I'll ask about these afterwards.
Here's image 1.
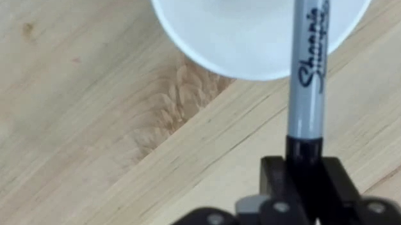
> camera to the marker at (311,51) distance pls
Looks like 15.3 cm.
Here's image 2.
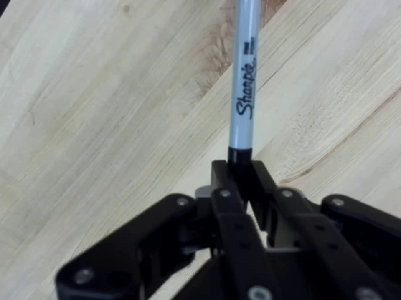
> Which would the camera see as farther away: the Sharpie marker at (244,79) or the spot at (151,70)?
the spot at (151,70)
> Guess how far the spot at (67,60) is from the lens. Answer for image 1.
About 28.8 cm from the camera.
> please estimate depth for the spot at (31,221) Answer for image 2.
Roughly 35.3 cm from the viewpoint.
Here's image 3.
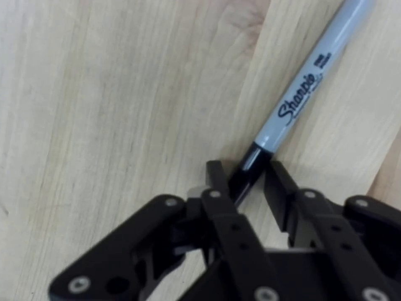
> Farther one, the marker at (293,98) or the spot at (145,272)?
The marker at (293,98) is farther.
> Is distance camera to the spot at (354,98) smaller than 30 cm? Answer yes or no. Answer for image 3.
yes
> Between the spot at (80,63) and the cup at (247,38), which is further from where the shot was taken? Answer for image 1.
The spot at (80,63) is the more distant one.
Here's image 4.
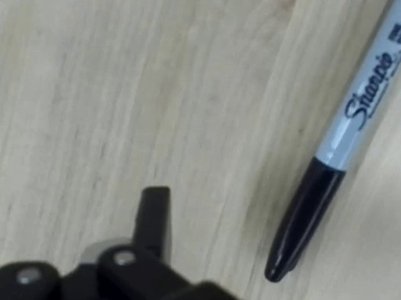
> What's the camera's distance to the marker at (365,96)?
18.1 cm, roughly.
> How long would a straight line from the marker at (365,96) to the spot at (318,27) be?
2.9 cm
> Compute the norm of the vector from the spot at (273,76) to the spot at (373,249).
I'd say 7.9 cm.
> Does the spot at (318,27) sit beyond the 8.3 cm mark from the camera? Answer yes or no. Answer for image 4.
yes
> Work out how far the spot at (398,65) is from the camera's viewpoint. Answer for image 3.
Around 15.6 cm.
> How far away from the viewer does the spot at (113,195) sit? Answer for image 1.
33.1 cm, roughly.
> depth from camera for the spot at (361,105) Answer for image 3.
The spot at (361,105) sits about 16.2 cm away.
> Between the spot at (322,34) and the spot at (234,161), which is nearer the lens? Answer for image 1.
The nearer one is the spot at (322,34).
